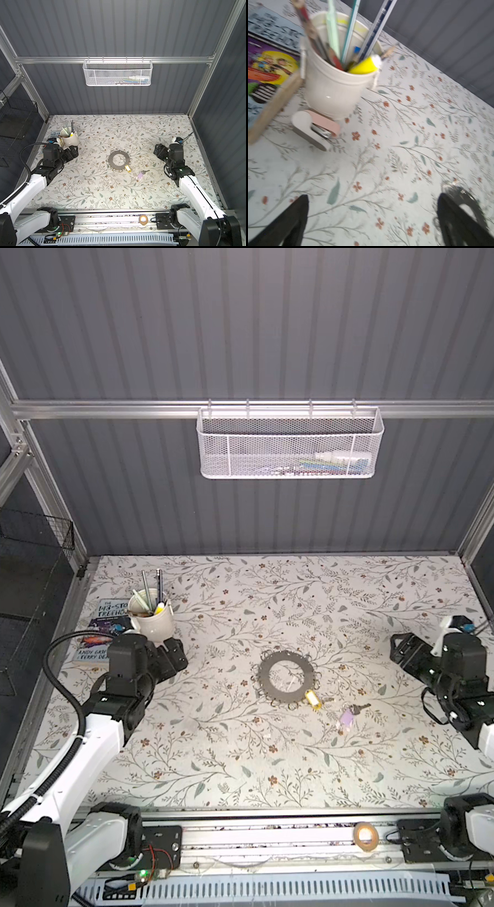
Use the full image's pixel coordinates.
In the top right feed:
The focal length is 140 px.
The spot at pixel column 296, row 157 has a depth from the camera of 201 millimeters.
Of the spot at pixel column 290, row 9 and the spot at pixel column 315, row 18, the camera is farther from the spot at pixel column 290, row 9.
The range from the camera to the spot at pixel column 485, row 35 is 388 millimeters.
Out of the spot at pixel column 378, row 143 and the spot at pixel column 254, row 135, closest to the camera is the spot at pixel column 254, row 135.
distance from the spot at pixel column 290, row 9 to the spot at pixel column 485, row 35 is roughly 503 millimeters
